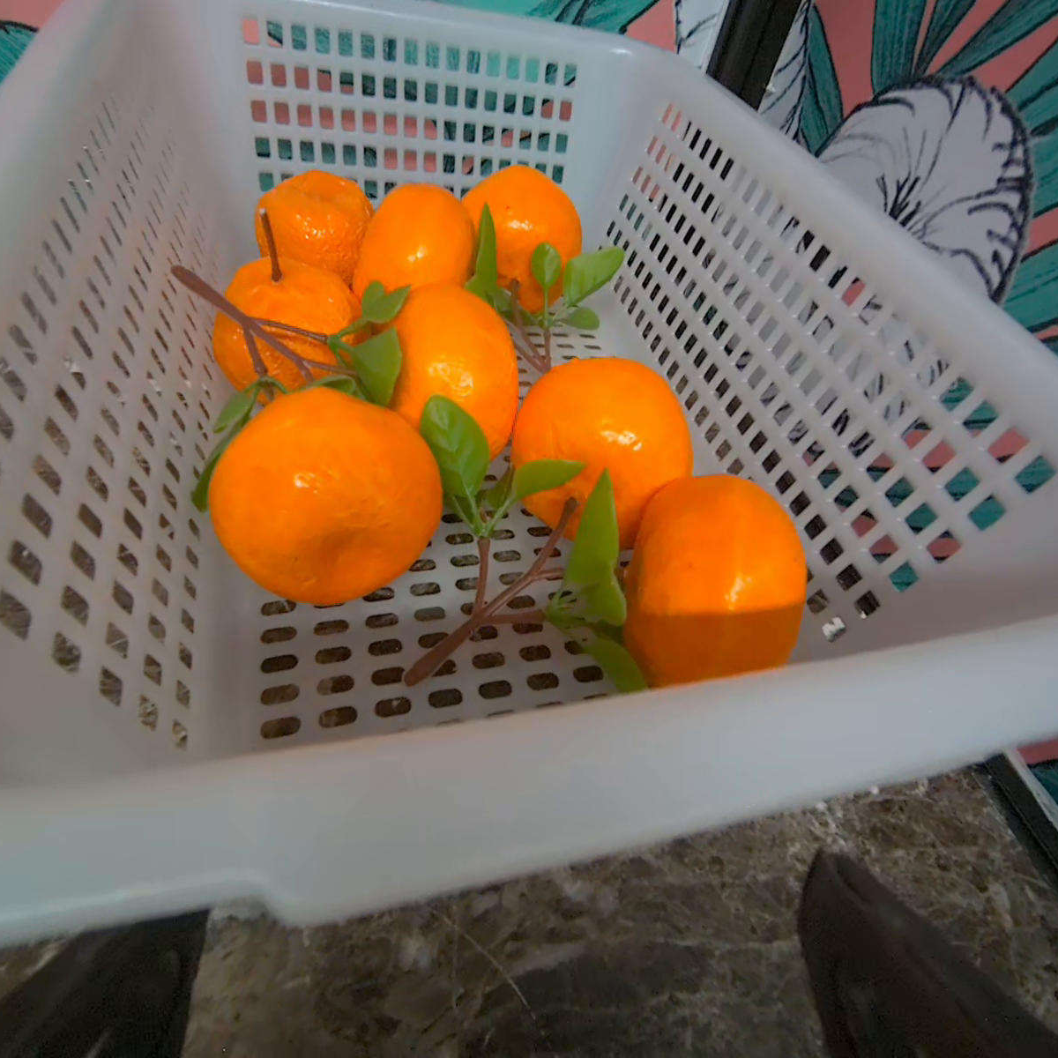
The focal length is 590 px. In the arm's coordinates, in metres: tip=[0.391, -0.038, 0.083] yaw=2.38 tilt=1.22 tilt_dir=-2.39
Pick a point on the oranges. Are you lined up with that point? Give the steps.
Oranges: at (326, 495)
Spot straight below the gripper: (505, 882)
Error right in the picture ≈ -0.043 m
Error up in the picture ≈ 0.074 m
Picture right, in the arm's axes = (cos(yaw), sin(yaw)) = (cos(2.38), sin(2.38)) = (-0.724, 0.690)
Picture up, in the arm's axes = (-sin(yaw), cos(yaw)) = (-0.690, -0.724)
Move = error right * picture right + error up * picture up = -0.043 * (-0.724, 0.690) + 0.074 * (-0.690, -0.724) = (-0.020, -0.083) m
New position = tip + move = (0.391, -0.038) + (-0.020, -0.083) = (0.371, -0.121) m
Length of the move = sqrt((-0.020)^2 + (-0.083)^2) = 0.085 m
Lined up (within 0.02 m)? 0.085 >= 0.02, so no
